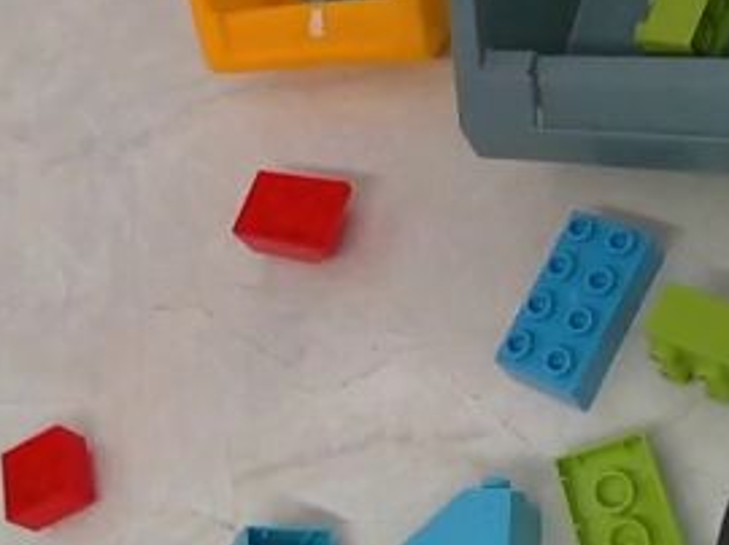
If you stood in front of the camera, facing it, which way, right or left, would you turn your head to look straight at the loose legos?
a) right b) left
Answer:
b) left
Does the right side of the frame lie nearer to the loose legos than the left side does?
a) yes b) no
Answer:
a) yes
